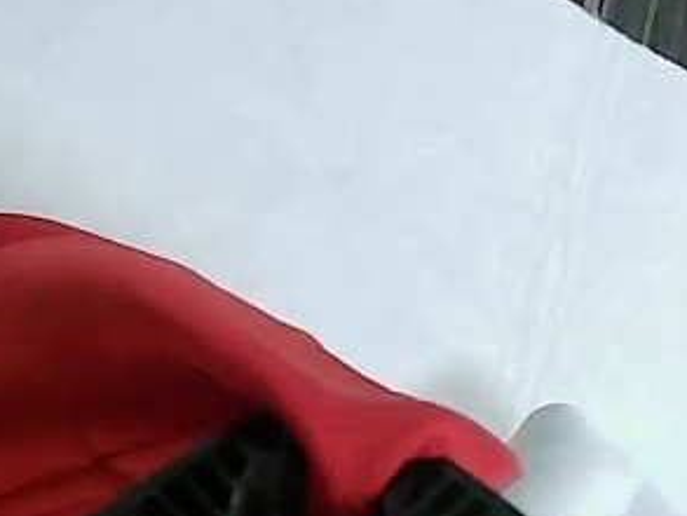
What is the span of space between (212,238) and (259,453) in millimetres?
167

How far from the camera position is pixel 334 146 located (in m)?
0.313

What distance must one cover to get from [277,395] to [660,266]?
23.2 centimetres

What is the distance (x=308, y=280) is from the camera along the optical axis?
0.292m

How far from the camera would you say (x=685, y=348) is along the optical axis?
32.9 centimetres

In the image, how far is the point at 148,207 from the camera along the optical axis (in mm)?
285

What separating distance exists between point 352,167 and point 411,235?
2.7 cm

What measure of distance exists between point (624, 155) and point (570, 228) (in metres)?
0.039

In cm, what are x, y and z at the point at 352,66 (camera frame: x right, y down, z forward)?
(0.3, -5.9, 32.6)

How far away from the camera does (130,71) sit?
0.299 meters

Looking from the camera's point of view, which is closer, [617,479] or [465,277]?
[617,479]

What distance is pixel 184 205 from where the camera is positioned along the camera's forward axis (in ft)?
0.947

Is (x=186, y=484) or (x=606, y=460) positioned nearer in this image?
(x=186, y=484)

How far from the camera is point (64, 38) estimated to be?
11.67 inches

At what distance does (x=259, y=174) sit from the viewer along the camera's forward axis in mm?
300

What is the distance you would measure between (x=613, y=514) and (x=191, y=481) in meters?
0.150

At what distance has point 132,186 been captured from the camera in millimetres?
286

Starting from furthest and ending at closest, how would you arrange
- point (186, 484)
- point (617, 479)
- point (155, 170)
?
point (155, 170)
point (617, 479)
point (186, 484)

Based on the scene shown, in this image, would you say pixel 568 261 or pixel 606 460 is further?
pixel 568 261

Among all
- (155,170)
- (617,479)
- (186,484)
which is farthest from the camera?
(155,170)

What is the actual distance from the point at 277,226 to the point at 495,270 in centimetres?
6.8

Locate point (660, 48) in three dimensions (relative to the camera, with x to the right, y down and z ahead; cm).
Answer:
(42.5, -28.1, 141.3)

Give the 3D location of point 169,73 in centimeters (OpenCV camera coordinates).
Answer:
(-4.9, -5.2, 30.3)
